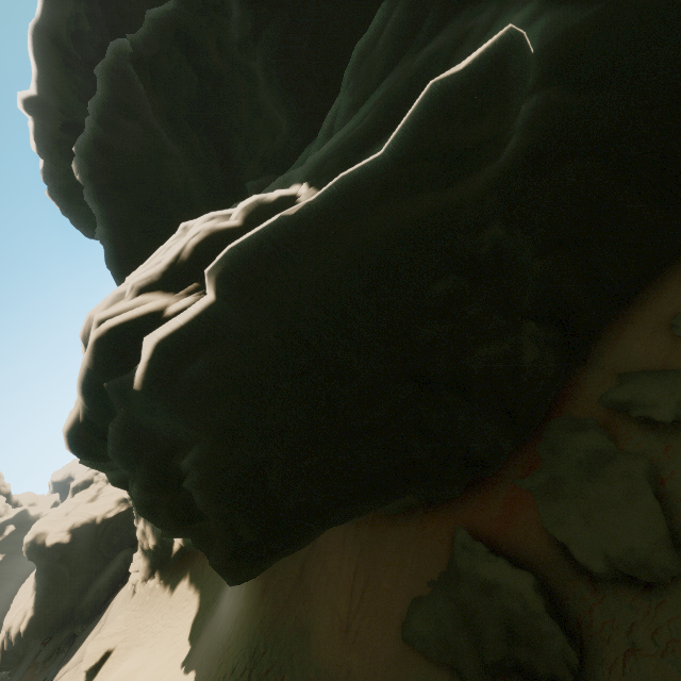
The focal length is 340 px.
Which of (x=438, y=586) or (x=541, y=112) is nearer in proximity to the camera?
(x=541, y=112)

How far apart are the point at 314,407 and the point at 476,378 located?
11.1 ft

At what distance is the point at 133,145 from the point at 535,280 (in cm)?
2396

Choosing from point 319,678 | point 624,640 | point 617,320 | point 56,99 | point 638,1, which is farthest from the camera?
point 56,99

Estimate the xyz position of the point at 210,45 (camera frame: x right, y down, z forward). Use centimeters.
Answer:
(-752, -1705, 1966)

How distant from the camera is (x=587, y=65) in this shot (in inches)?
205

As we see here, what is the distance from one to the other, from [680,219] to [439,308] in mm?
5985

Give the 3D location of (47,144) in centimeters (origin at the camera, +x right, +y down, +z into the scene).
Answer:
(-3465, -2321, 4025)

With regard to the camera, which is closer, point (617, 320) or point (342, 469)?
point (342, 469)

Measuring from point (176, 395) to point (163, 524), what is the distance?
311 centimetres

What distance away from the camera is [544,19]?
4988 millimetres

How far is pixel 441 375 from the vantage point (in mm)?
6855

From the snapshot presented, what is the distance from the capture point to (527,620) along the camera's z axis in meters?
6.15

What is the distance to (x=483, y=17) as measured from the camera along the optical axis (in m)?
7.45

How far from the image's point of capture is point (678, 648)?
5027 mm

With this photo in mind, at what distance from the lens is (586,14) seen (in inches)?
185

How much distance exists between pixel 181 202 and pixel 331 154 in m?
17.9

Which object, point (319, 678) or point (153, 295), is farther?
point (319, 678)

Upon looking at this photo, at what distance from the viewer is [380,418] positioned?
21.0 ft

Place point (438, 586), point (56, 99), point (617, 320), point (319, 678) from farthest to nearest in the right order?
point (56, 99)
point (319, 678)
point (617, 320)
point (438, 586)

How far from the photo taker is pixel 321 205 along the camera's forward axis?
4.93m

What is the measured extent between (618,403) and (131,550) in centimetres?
5192

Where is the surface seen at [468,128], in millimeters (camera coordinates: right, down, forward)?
(1742, -2883, 4625)
